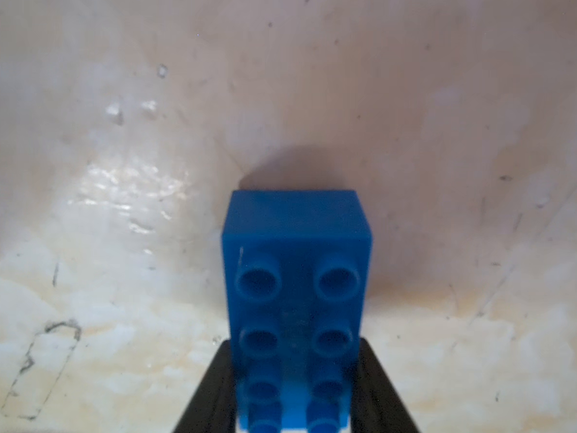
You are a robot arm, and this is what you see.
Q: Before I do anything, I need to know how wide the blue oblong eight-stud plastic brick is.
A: about 31 mm
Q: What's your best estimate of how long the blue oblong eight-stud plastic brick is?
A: about 61 mm
